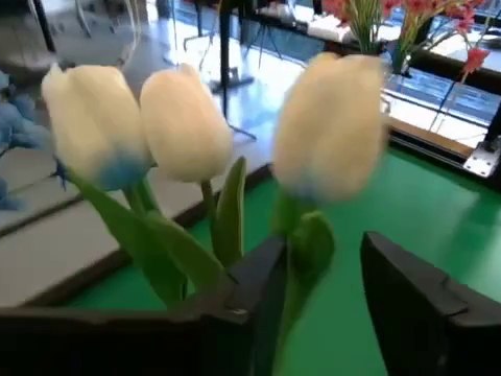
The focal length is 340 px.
Input: Dragging the white flower near (90,99) to the left in the image: toward the centre or away from the centre?
(A) toward the centre
(B) away from the centre
Output: B
Input: In a left-right flipped copy of this picture, which side would the white-budded flower near (190,136) be on relative to the white flower near (90,99), left or right?
(A) left
(B) right
Output: A
